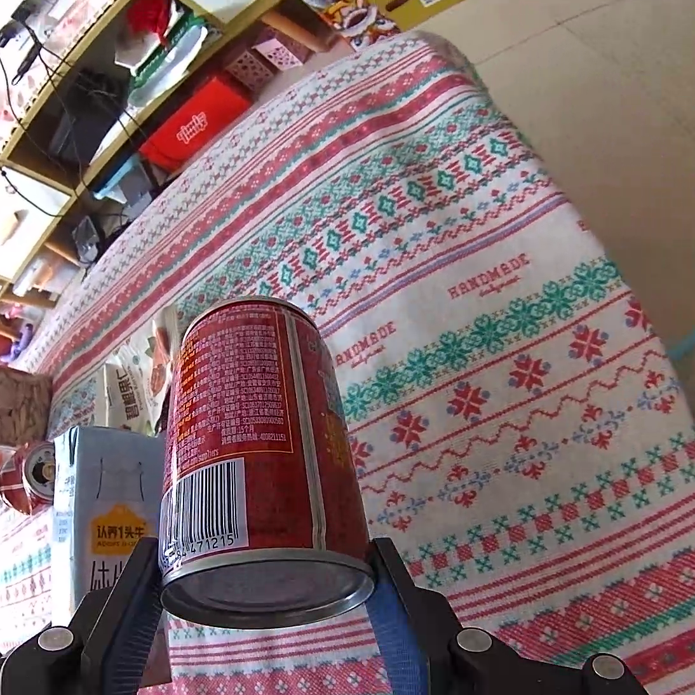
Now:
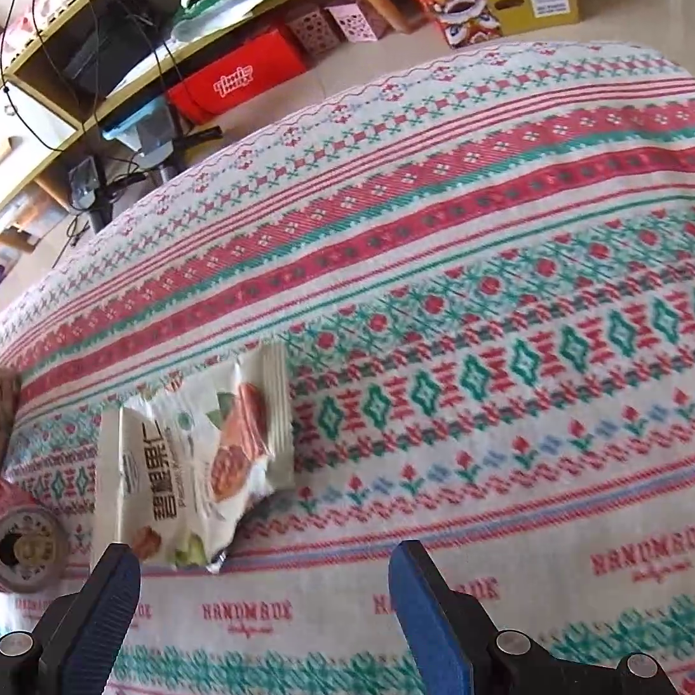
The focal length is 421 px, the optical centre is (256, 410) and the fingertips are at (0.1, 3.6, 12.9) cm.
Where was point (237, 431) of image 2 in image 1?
[160, 353]
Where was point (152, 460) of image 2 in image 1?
[122, 388]
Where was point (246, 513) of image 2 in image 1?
[166, 396]
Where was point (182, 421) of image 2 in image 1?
[134, 360]
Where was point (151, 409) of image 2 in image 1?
[119, 359]
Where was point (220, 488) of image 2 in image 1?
[154, 389]
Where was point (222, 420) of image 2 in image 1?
[152, 352]
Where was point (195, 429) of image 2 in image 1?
[141, 362]
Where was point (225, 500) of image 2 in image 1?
[157, 394]
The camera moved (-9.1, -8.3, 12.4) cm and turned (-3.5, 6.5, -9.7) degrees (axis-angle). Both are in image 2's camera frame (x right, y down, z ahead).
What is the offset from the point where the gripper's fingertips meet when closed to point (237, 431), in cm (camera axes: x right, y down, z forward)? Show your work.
Same point in image 1: (160, 353)
Lens distortion: small
With the camera's turn undone = (160, 353) rotated by (3.5, -6.5, 9.7) degrees = (121, 304)
Parallax in y = 304 - 431 = -127 px
Pixels from centre = 304 - 410 = -106 px
Depth = (focal length * move down - pixels from centre * move ahead) / parallax = (421 * (-8.3) - (-106) * 12.4) / (-127) = (-3494.3 - (-1314.4)) / (-127) = -2179.9 / (-127) = 17.2 cm
Right of the camera = (x - centre x) * depth / focal length = (237 - 256) * 17.2 / 421 = -0.8 cm
Down from the camera = (y - centre y) * depth / focal length = (431 - 410) * 17.2 / 421 = 0.9 cm
Offset = (right, down, depth) - fingertips = (-0.8, 0.9, 17.2) - (0.1, 3.6, 12.9) = (-0.9, -2.7, 4.3) cm
Between the fingers? no
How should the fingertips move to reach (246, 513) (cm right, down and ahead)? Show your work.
Same point in image 1: (166, 396)
Lens distortion: small
With the camera's turn undone = (166, 396) rotated by (3.5, -6.5, 9.7) degrees = (120, 350)
Parallax in y = 350 - 513 = -163 px
Pixels from centre = 350 - 410 = -60 px
Depth = (focal length * move down - pixels from centre * move ahead) / parallax = (421 * (-8.3) - (-60) * 12.4) / (-163) = (-3494.3 - (-744)) / (-163) = -2750.3 / (-163) = 16.9 cm
Right of the camera = (x - centre x) * depth / focal length = (246 - 256) * 16.9 / 421 = -0.4 cm
Down from the camera = (y - centre y) * depth / focal length = (513 - 410) * 16.9 / 421 = 4.1 cm
Offset = (right, down, depth) - fingertips = (-0.4, 4.1, 16.9) - (0.1, 3.6, 12.9) = (-0.5, 0.5, 4.0) cm
Between the fingers? no
